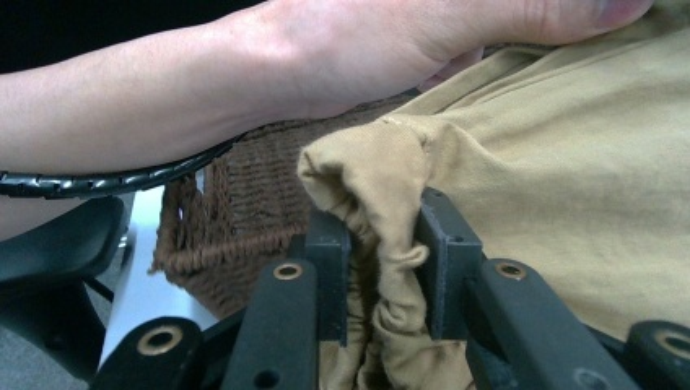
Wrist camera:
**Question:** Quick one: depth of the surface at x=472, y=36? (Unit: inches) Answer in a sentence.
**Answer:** Its depth is about 4.7 in.

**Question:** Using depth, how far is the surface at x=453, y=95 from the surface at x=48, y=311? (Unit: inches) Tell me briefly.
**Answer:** Somewhere around 15.9 in.

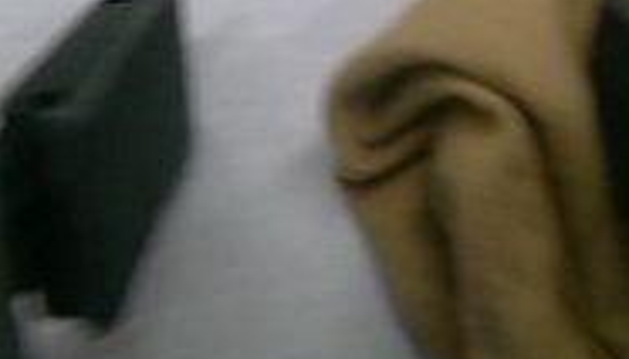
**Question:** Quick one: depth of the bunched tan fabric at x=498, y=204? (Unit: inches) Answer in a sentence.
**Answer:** Its depth is about 3.6 in.

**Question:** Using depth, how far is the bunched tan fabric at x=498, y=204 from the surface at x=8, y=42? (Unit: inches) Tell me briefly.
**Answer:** Somewhere around 3.1 in.

